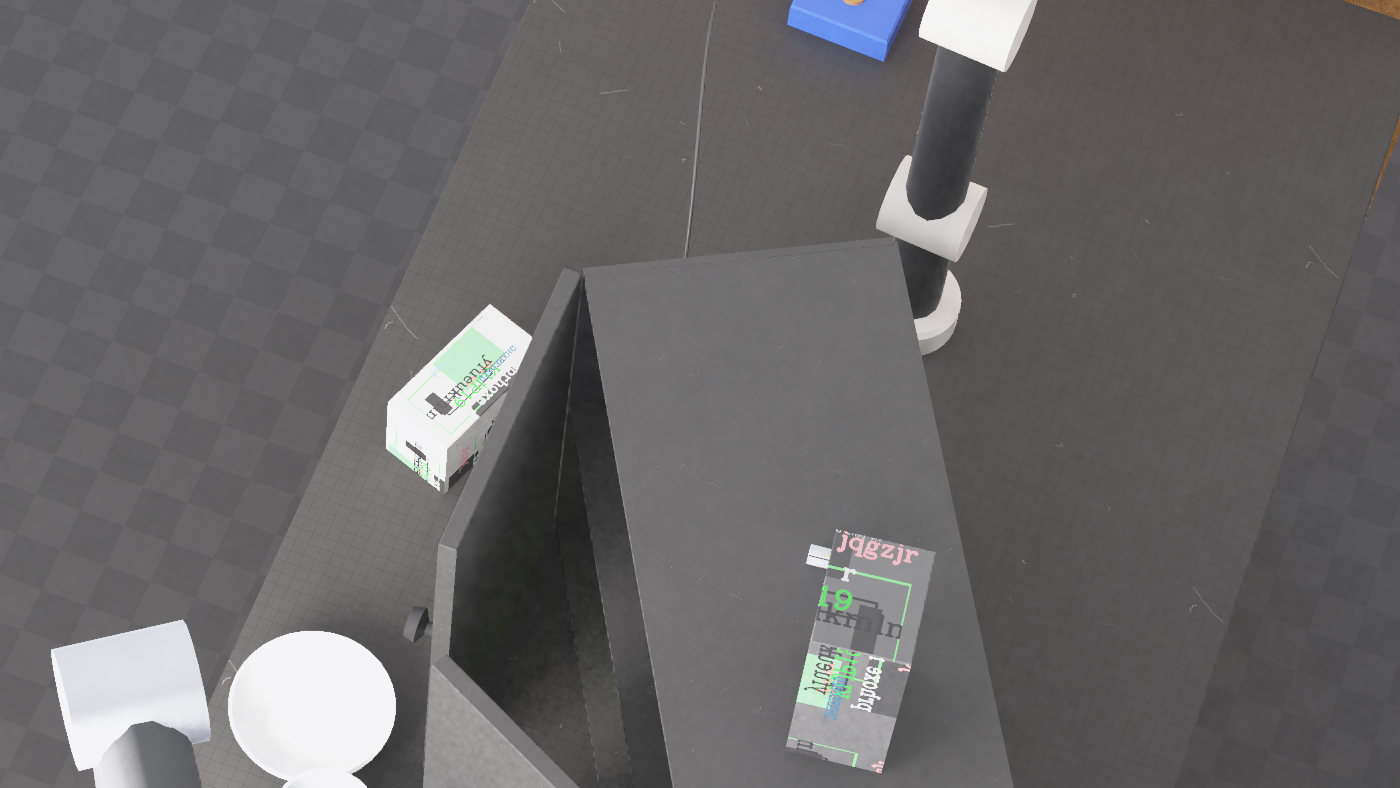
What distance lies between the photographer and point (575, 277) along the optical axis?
10.945 ft

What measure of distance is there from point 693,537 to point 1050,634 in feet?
1.715

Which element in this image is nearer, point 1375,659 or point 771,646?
point 771,646

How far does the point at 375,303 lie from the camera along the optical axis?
4765mm

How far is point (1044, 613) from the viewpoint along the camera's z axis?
12.067 feet

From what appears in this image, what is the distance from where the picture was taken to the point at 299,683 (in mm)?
3588

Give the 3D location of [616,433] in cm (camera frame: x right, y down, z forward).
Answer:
(-6.0, 2.8, 327.6)

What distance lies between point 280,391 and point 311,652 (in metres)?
1.148

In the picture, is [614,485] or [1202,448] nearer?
[614,485]

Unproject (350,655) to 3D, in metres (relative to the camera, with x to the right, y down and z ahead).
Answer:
(-0.272, 0.204, 3.578)

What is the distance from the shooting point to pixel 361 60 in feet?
16.107

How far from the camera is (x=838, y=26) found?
153.69 inches

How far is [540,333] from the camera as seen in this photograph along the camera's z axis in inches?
130.35

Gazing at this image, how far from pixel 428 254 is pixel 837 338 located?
22.49 inches

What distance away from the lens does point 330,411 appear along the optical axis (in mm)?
4699

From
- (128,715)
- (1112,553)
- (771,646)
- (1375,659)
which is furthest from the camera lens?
(1375,659)

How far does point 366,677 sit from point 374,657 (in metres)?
0.021
